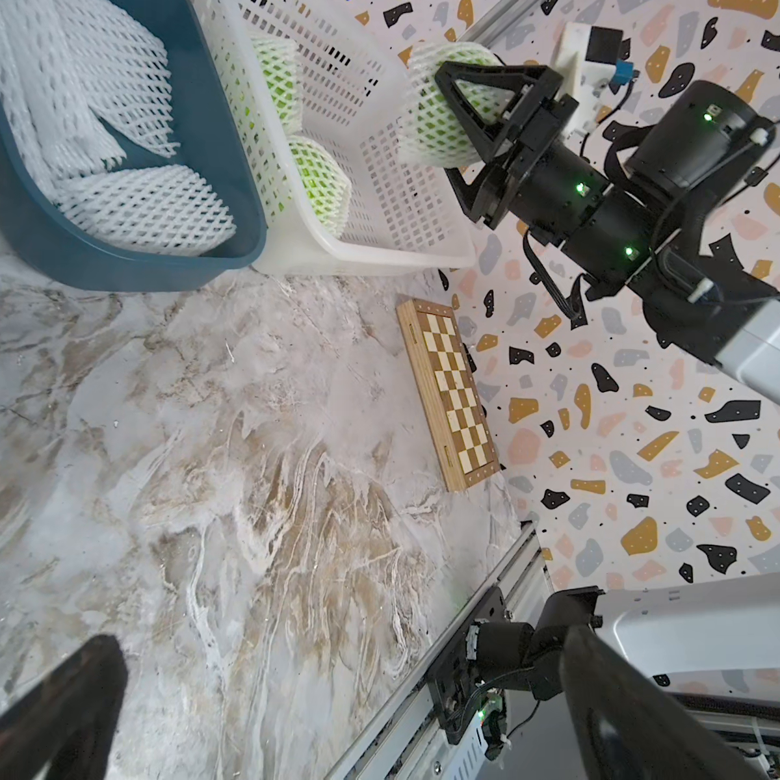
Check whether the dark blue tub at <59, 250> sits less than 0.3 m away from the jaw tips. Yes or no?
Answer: yes
